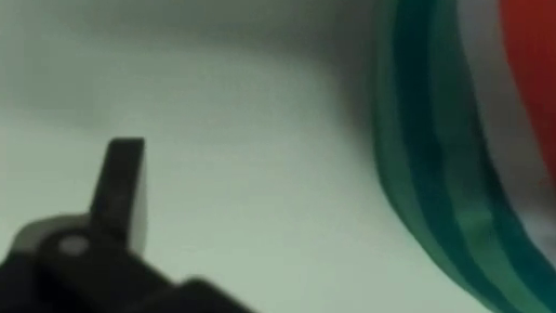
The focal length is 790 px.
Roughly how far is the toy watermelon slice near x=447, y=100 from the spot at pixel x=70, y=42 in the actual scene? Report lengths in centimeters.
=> Approximately 8.2 cm.
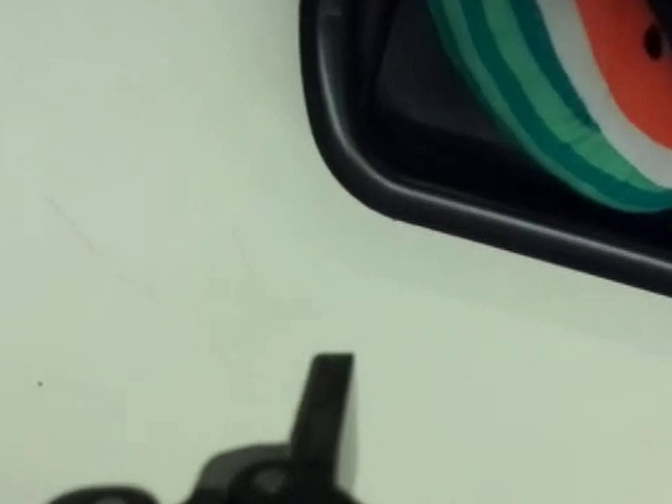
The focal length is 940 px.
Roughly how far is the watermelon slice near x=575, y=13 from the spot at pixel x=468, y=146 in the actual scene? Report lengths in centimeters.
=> Approximately 7.1 cm.
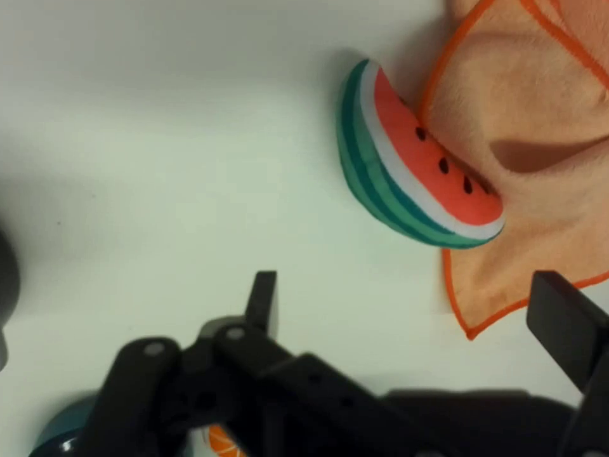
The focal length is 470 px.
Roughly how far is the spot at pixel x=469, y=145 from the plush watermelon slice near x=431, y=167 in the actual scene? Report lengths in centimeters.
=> Approximately 3.2 cm.
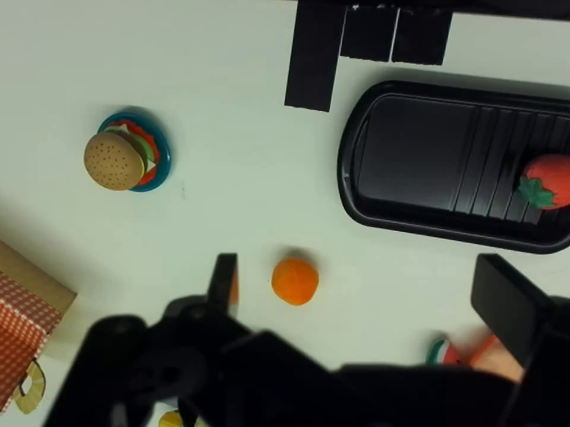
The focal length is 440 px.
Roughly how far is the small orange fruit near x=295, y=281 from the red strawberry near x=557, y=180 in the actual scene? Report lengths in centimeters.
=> Approximately 28.0 cm.
